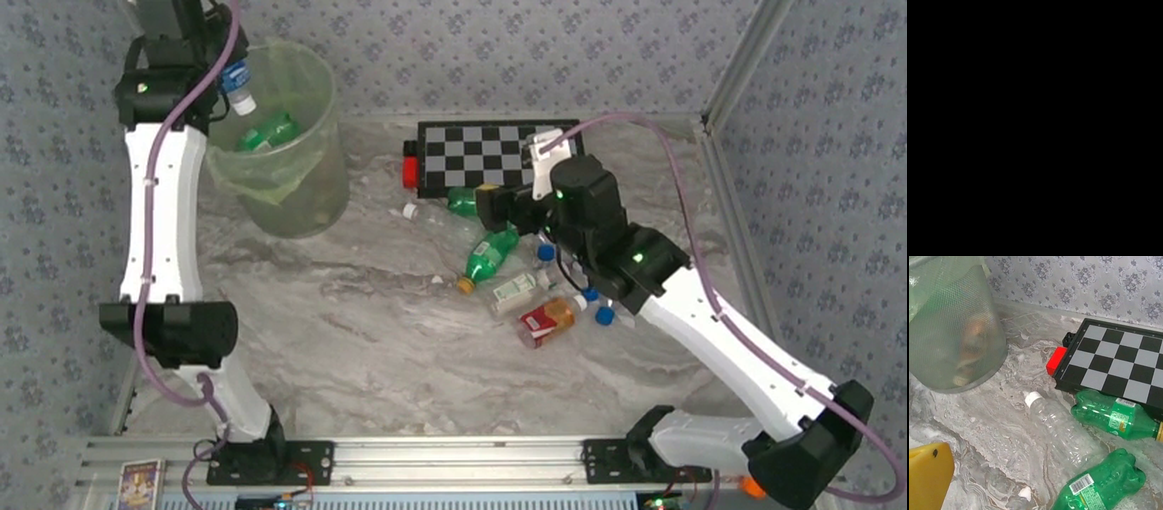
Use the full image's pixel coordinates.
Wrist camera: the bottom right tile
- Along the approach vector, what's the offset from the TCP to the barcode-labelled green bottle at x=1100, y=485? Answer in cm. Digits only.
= 14.9
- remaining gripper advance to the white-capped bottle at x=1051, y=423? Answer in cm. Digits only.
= 23.6
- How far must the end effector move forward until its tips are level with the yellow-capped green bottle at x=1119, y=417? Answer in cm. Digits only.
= 23.6
